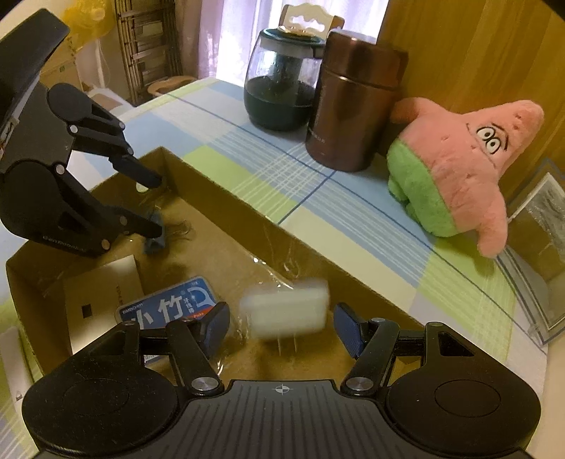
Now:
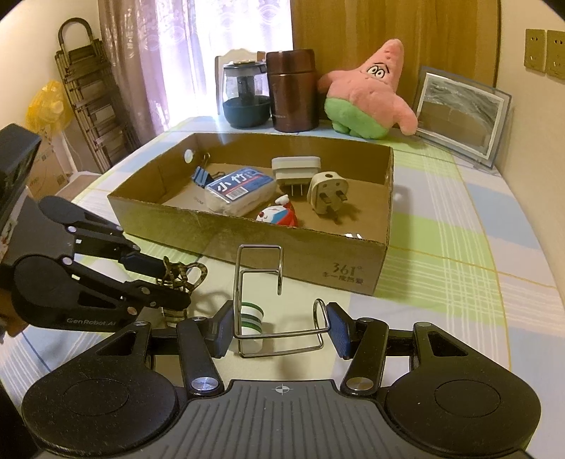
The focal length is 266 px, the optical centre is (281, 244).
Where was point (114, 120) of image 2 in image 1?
[161, 38]
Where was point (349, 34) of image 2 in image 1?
[470, 55]
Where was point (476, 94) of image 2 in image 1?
out of view
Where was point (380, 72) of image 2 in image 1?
[494, 143]
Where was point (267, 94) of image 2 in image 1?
[313, 91]
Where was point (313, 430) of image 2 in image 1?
on the gripper
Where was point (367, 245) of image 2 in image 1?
out of view
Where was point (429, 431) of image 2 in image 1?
on the gripper
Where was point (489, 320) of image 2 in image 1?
out of view
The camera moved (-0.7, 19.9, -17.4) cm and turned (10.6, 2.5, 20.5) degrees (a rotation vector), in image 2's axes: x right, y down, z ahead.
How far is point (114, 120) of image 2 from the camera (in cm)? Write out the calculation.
Match in image 1: (161, 38)
Lens distortion: too large to triangulate
Depth by eye ≈ 181.2 cm
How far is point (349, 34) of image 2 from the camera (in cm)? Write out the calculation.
Match in image 1: (470, 55)
Lens distortion: too large to triangulate
Depth by eye ≈ 45.4 cm
